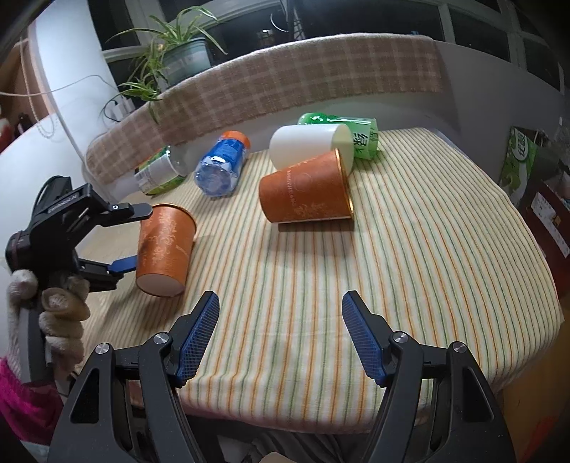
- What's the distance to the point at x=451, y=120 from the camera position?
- Around 0.338 m
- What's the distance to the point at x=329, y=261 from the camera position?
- Around 0.194 m
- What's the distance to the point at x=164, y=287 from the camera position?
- Around 0.197 m
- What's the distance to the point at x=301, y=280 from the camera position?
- Around 0.189 m
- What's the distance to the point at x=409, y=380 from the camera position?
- Around 0.048 m
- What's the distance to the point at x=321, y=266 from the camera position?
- Around 0.193 m
